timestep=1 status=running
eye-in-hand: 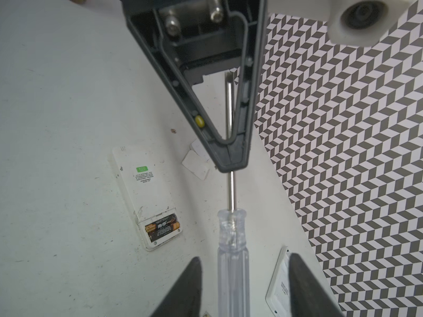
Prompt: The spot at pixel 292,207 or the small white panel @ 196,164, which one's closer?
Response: small white panel @ 196,164

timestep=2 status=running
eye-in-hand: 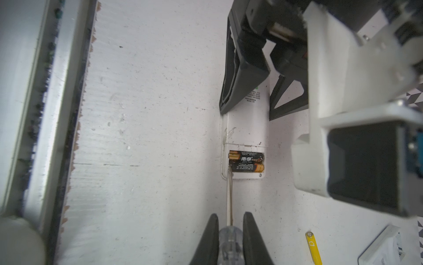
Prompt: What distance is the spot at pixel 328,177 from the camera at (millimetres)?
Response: 65

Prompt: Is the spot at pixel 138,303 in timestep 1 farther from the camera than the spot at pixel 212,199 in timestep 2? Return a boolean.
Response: True

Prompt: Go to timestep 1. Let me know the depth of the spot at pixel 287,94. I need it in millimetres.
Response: 580

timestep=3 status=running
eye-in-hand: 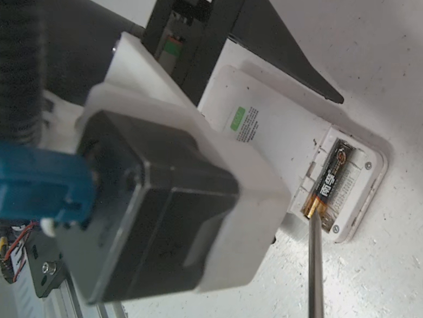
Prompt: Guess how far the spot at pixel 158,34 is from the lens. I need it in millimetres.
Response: 150

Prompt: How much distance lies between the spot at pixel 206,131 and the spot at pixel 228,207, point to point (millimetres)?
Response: 25

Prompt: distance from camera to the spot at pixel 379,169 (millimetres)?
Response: 179

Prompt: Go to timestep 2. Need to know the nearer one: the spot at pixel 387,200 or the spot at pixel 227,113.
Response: spot at pixel 387,200

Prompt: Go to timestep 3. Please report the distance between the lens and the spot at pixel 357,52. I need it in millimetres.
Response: 202

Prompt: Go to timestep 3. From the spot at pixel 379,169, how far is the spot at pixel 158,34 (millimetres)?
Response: 124

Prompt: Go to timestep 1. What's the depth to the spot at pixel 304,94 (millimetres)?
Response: 544

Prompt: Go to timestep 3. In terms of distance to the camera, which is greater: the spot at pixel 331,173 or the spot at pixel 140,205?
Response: spot at pixel 331,173

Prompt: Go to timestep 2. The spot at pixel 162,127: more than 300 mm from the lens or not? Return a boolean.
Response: False

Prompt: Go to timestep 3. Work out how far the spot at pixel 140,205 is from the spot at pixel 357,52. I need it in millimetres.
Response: 173

